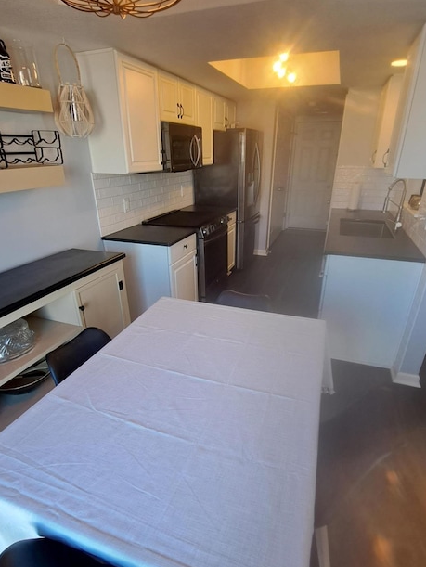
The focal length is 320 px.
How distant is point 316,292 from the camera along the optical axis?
12.1 ft

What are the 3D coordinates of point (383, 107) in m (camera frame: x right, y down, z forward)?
(1.74, -1.77, 3.31)

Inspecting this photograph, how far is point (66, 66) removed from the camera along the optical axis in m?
2.26

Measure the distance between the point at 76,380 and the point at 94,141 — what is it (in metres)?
1.95

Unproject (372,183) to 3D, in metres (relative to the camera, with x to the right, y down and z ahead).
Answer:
(2.03, -1.25, 4.09)

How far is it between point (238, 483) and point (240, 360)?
21.0 inches

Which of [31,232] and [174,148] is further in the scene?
[174,148]

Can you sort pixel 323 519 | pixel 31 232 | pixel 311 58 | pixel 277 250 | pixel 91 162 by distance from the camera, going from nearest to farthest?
pixel 323 519
pixel 31 232
pixel 91 162
pixel 311 58
pixel 277 250

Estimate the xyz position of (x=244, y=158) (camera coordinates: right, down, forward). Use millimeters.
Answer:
(372, -1432, 3782)

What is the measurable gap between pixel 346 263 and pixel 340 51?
1.52m

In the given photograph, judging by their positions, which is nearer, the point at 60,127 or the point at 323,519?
the point at 323,519

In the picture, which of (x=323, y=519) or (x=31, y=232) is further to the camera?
(x=31, y=232)

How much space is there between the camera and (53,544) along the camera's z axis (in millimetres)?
717

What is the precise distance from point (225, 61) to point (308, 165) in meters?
3.99

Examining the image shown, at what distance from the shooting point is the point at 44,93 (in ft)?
6.04

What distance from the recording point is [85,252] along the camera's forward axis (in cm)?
233

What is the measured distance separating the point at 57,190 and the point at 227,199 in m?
2.16

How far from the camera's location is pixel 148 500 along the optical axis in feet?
2.49

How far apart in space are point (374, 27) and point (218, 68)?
4.21ft

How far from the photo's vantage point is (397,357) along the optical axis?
237 cm

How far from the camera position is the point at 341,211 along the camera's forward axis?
13.3ft

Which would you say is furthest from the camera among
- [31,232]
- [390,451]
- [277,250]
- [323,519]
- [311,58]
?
[277,250]

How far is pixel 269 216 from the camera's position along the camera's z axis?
193 inches
